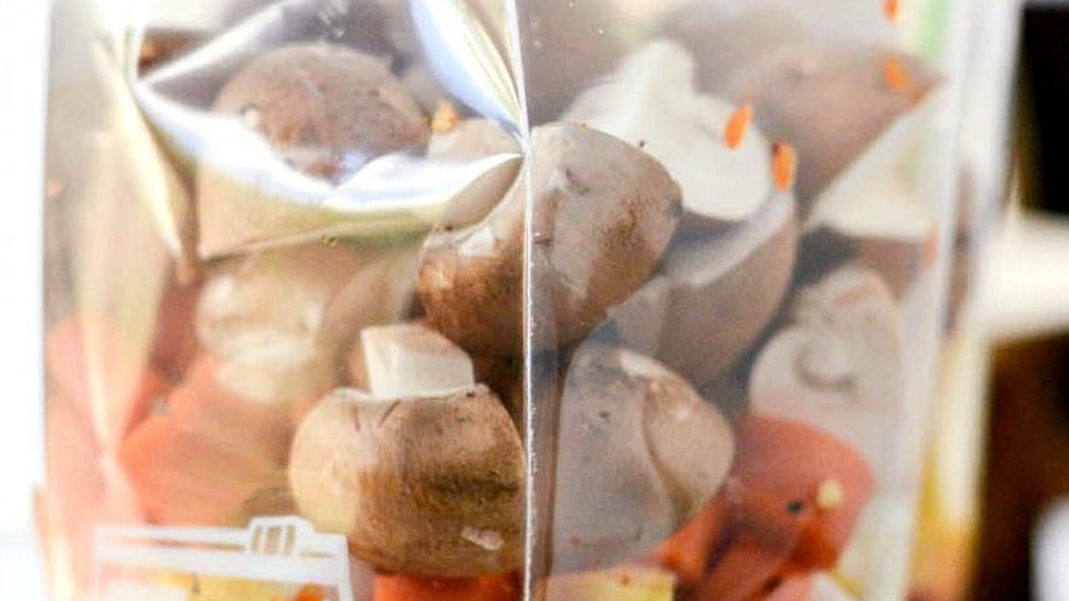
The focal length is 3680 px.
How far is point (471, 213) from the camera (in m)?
0.460
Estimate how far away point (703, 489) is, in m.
0.472
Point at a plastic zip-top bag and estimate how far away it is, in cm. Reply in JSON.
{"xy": [486, 171], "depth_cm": 45.9}
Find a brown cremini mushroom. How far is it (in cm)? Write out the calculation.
Pixel: (562, 239)
Edge pixels: (443, 330), (658, 164)
Apparent size = sqrt((658 - 443)^2 + (330 - 164)^2) = 272 px
Physical size ≈ 3.4 cm
Distance = focal length * physical size / apparent size = 3680 * 3.4 / 272 = 46.0 cm
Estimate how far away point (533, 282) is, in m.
0.457
